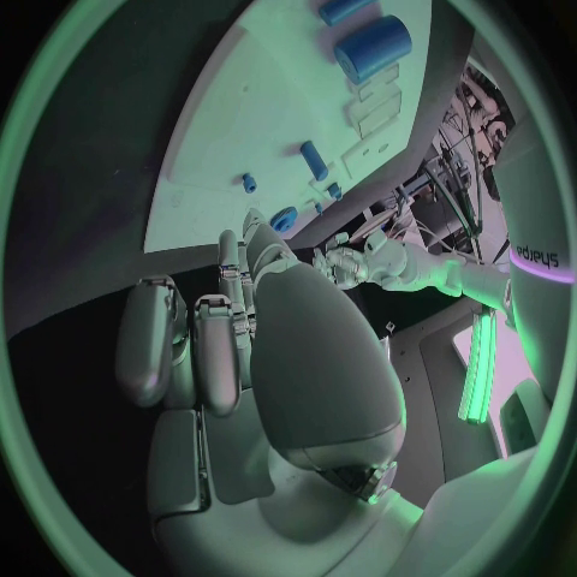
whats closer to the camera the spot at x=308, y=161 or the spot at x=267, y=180 The spot at x=308, y=161, it seems.
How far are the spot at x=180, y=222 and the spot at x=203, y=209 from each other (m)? About 0.033 m apart.
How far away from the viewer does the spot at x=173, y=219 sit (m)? About 0.163 m.
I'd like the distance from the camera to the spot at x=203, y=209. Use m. 0.184 m.
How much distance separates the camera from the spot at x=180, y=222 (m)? It's roughly 0.177 m from the lens.
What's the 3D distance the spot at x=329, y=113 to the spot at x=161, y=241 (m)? Straight line: 0.244 m.
